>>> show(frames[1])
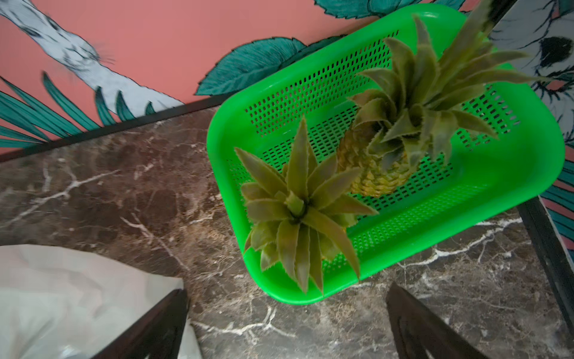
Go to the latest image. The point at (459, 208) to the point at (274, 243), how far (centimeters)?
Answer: 22.7
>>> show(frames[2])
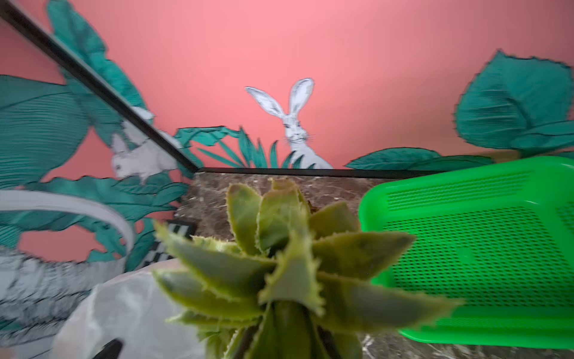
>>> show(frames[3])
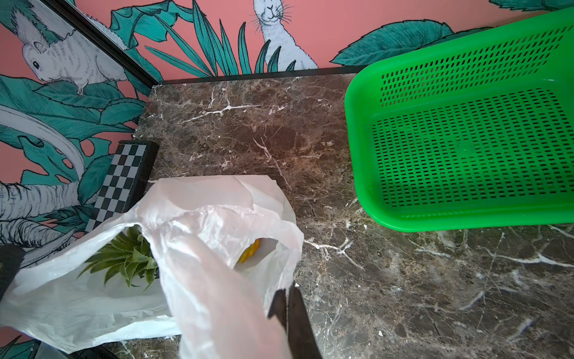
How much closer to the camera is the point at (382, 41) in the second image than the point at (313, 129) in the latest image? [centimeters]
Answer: 12.5
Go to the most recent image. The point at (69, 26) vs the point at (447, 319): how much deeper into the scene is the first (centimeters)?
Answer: 23.9
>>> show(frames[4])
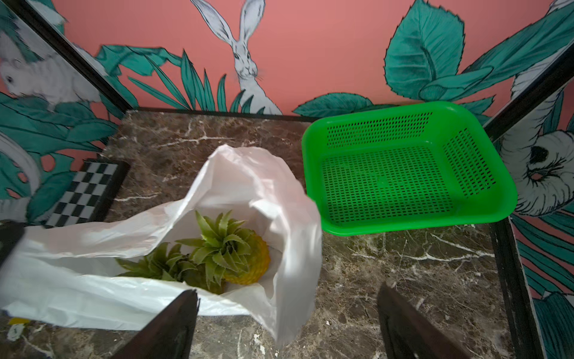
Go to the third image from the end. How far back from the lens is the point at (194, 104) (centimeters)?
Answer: 58.1
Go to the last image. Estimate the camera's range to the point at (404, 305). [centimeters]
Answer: 7.7
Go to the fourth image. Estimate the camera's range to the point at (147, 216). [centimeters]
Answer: 25.9
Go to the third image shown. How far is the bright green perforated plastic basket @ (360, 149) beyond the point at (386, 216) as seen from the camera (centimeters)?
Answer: 4.2
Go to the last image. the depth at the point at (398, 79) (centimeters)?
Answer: 50.1
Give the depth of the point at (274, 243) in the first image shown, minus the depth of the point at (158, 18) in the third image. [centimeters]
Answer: -35.0
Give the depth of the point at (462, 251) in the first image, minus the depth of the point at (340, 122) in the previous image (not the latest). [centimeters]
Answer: -15.0
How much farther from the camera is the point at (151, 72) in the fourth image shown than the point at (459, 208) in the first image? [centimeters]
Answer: 39.5
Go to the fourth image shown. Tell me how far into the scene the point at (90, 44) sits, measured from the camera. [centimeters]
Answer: 57.9
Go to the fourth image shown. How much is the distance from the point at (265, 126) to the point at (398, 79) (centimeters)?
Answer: 37.3
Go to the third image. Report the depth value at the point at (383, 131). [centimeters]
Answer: 40.6
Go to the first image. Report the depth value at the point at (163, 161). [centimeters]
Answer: 38.9
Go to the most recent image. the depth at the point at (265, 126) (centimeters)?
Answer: 63.1
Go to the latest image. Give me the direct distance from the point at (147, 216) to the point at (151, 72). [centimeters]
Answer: 57.0
